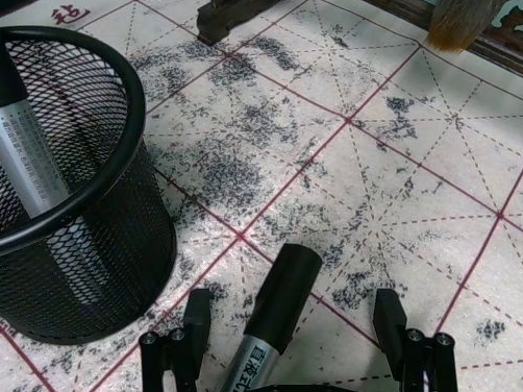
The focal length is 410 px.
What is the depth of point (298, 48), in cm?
29.0
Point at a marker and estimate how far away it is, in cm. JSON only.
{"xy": [278, 314], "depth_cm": 16.9}
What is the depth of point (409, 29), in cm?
30.6
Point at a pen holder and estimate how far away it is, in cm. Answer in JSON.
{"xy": [77, 275], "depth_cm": 13.1}
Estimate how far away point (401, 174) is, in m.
0.230
